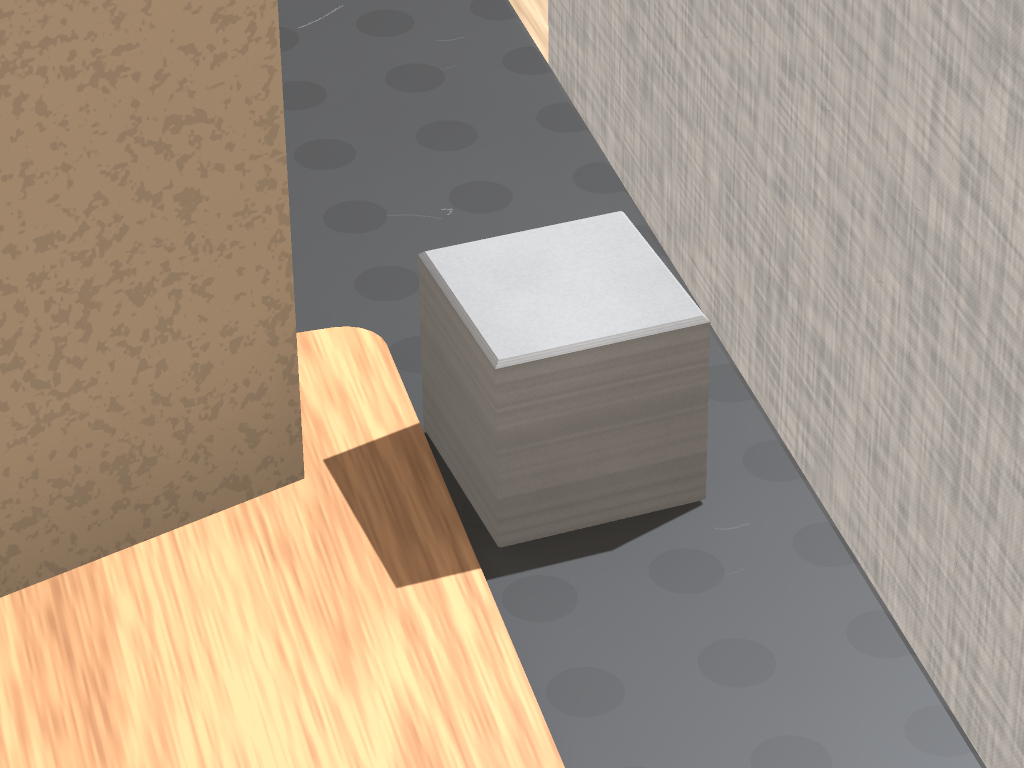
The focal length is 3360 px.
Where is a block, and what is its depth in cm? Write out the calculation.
Position in the image: (564, 377)
Opposite edges: (536, 228), (597, 524)
Span in the image = sqrt((597 - 536)^2 + (524 - 228)^2) = 302 px
Real span: about 6.1 cm
Depth = focal length * real span / span in the image = 3360 * 6.1 / 302 = 67.9 cm
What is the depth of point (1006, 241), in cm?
117.5
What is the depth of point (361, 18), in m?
0.851
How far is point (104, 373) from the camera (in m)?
0.638
